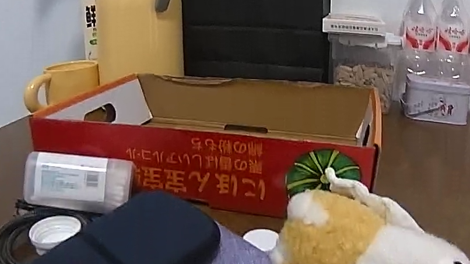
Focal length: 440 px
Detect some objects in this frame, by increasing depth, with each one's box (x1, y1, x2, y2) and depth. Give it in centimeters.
white plastic cap: [29, 216, 82, 255]; 29.9 cm
red cardboard box: [30, 75, 381, 217]; 33.4 cm
yellow mug: [24, 60, 99, 112]; 63.7 cm
clear plastic jar: [330, 34, 401, 114]; 65.2 cm

